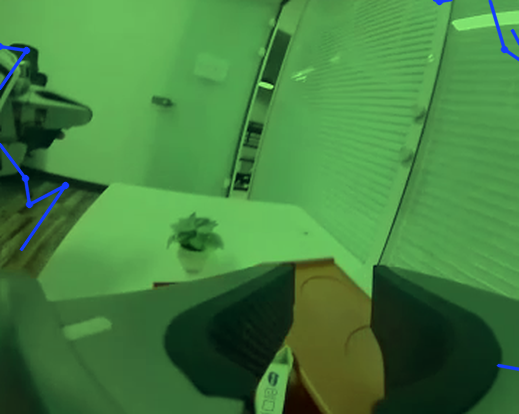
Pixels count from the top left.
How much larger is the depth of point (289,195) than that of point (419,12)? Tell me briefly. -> The depth of point (289,195) exceeds that of point (419,12) by 0.613 meters.
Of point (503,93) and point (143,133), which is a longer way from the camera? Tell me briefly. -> When point (503,93) and point (143,133) are compared by camera distance, the farther is point (143,133).
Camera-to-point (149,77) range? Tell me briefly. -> The estimated depth of point (149,77) from the camera is 1.717 meters.
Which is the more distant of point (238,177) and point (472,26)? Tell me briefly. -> Comparing point (238,177) with point (472,26), the object at greater depth is point (238,177).
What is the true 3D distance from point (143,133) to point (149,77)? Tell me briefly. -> The segment joining point (143,133) and point (149,77) has a length of 0.490 meters.
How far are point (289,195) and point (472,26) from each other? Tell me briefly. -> Point (289,195) and point (472,26) are 0.822 meters apart.
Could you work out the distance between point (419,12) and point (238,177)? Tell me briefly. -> The direct distance between point (419,12) and point (238,177) works out to 2.185 meters.
